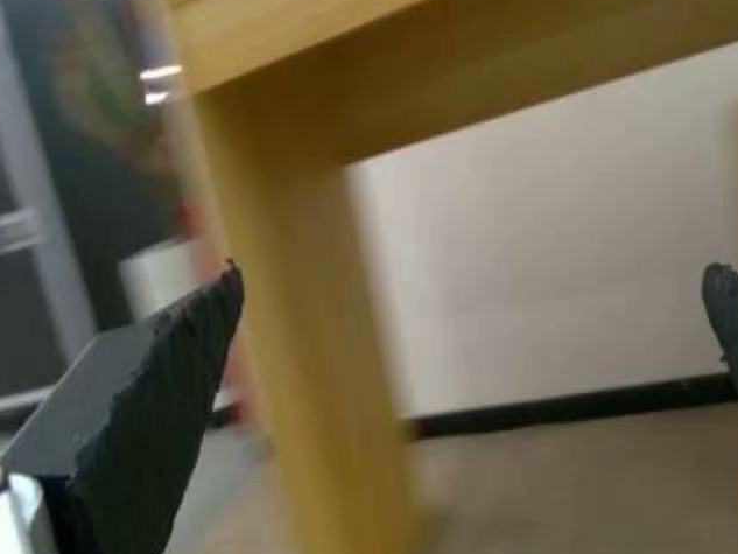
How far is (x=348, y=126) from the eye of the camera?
2.670 feet

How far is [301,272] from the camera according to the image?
68.4 centimetres

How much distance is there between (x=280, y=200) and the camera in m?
0.663

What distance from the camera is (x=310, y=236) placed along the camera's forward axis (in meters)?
0.702
